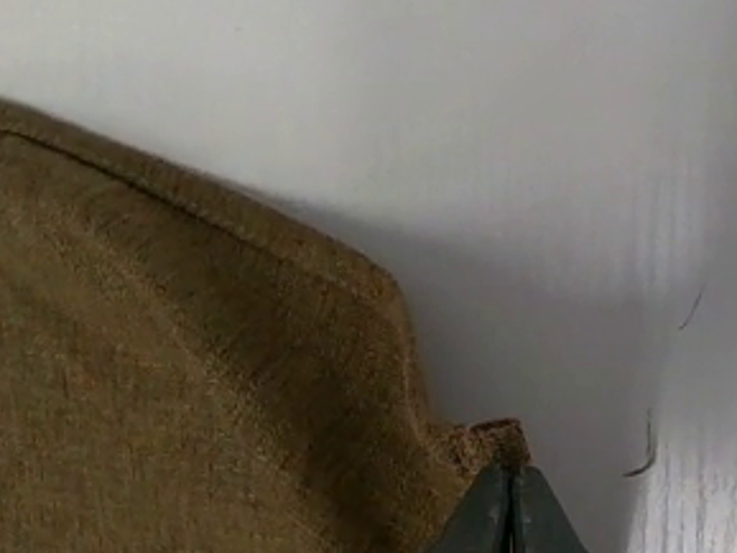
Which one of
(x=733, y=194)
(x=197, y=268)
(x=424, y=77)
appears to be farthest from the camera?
(x=197, y=268)

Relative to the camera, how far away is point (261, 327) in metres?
0.224

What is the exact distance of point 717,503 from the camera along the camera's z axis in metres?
0.190

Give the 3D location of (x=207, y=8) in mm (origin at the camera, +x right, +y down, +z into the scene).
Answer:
(-33, -57, 228)

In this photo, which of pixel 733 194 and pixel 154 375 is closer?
pixel 733 194

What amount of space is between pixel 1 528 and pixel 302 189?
12.3cm

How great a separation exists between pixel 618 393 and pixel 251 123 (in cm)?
9.9

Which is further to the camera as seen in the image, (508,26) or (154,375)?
(154,375)

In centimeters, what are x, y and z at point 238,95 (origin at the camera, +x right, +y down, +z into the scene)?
(-2.7, -3.9, 22.7)

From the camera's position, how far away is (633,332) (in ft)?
0.637

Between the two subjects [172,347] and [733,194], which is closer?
[733,194]

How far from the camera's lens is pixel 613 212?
0.633 feet

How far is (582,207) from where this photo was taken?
0.196 metres

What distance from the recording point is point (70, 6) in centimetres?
24.4

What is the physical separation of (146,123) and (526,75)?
0.090m

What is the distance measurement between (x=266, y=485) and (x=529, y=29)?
113 millimetres

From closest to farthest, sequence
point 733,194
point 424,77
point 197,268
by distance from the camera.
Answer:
point 733,194 → point 424,77 → point 197,268

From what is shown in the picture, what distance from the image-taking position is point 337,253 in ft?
0.710

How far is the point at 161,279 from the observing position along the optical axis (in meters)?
0.227

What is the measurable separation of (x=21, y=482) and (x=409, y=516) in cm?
10.4

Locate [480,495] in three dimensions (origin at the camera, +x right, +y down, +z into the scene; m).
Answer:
(0.015, 0.029, 0.128)

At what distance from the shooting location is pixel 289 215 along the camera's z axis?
22.0 centimetres

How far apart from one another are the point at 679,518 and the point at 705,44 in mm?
93
